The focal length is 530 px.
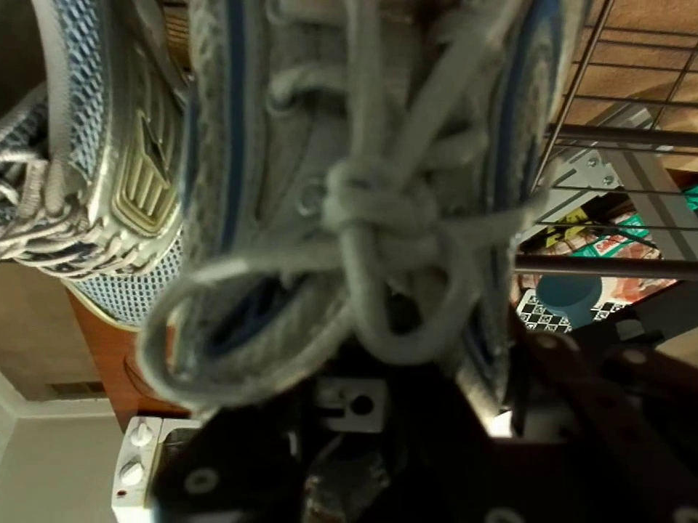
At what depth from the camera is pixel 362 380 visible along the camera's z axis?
0.11 meters

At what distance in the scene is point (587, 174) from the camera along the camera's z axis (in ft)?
2.12

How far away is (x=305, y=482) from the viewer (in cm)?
9.5

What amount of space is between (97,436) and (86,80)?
8.533ft

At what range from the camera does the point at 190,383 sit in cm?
10.2

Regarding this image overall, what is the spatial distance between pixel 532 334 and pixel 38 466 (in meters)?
2.72

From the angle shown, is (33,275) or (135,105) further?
(33,275)

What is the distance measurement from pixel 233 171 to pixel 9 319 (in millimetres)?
2313

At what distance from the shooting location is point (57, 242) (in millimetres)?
193

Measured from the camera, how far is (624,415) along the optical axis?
9.2 cm

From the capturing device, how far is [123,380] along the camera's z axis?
3.360 ft

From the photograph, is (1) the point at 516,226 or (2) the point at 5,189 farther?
(2) the point at 5,189

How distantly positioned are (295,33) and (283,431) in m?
0.07

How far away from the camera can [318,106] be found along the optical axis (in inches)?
3.91

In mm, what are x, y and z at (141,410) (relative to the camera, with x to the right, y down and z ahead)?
(-419, 301, 1095)

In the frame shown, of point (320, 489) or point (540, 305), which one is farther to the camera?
point (540, 305)

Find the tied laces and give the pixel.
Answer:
(374, 203)

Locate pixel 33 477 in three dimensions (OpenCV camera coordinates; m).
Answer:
(-1.320, 0.908, 2.286)
